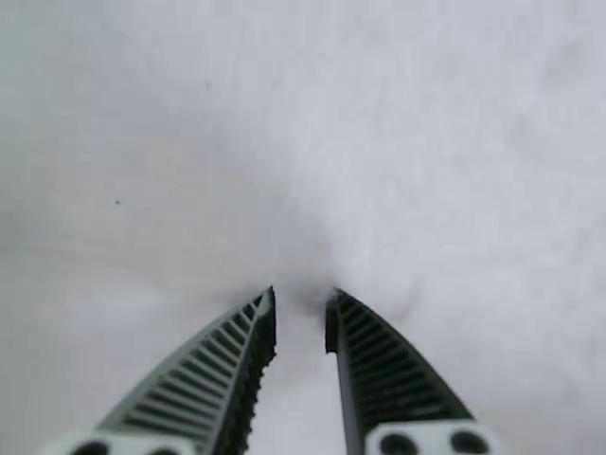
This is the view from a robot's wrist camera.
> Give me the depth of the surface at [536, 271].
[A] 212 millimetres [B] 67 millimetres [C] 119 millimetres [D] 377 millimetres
C
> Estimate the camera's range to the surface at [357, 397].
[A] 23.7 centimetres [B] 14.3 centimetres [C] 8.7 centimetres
C
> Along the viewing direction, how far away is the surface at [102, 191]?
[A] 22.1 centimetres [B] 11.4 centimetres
B
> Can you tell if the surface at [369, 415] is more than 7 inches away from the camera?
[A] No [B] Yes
A
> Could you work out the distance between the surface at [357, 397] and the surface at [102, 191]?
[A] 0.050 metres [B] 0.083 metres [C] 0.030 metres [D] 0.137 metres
B
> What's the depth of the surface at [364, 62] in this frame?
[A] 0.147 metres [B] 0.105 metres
B
